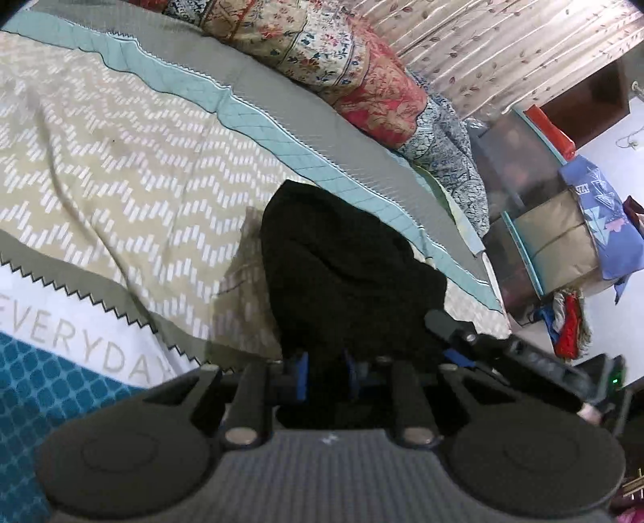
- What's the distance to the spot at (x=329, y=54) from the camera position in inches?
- About 19.1 inches.
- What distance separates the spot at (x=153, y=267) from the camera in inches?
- About 7.1 inches.
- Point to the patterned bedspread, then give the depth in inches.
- (x=121, y=169), 7.3 inches
